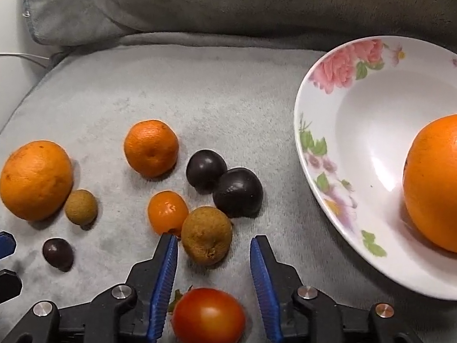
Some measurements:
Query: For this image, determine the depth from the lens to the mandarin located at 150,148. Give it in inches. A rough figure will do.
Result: Around 6 in.
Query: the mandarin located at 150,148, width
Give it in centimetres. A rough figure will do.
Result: Around 4 cm.
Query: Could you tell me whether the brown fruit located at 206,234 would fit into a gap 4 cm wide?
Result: Yes.
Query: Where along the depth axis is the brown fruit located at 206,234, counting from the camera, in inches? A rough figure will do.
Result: Around 5 in.
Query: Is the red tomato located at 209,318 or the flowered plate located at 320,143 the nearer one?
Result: The red tomato.
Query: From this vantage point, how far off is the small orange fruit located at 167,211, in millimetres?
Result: Around 143 mm.
